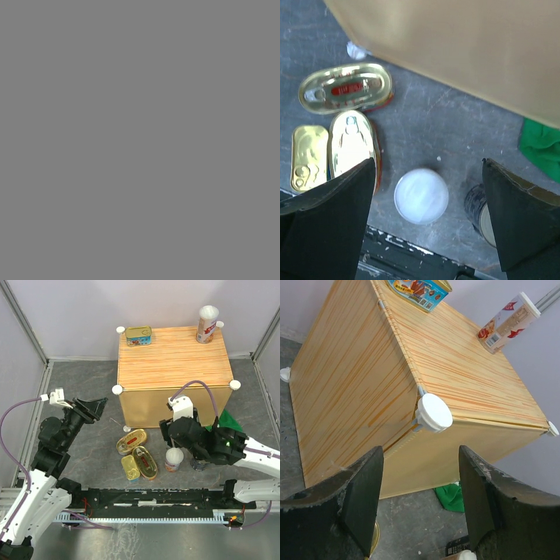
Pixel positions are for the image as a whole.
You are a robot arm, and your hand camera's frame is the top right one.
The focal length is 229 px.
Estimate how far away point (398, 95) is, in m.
0.402
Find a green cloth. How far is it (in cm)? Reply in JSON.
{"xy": [559, 157], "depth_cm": 37.0}
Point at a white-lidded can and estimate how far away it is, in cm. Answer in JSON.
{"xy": [421, 196], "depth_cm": 27.0}
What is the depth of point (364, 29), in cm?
31.0
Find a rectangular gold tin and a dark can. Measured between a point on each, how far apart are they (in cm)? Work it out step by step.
Rectangular gold tin: at (308, 157), depth ~ 34.1 cm
Dark can: at (481, 213), depth ~ 29.0 cm
Offset across the image ~ 25.7 cm
Depth offset = 34.1 - 29.0 = 5.1 cm
Total distance = sqrt(offset across the image**2 + depth offset**2) = sqrt(25.7**2 + 5.1**2) = 26.2 cm
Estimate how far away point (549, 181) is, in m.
0.402
